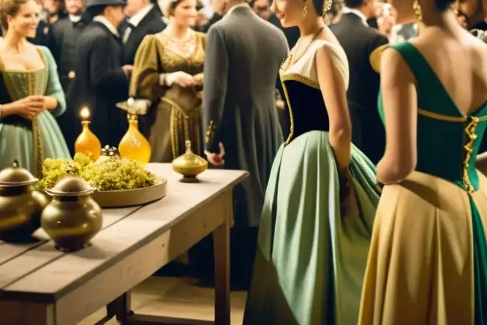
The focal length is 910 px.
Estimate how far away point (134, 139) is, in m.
4.023
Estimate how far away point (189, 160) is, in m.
4.008
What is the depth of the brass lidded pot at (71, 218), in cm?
282.8
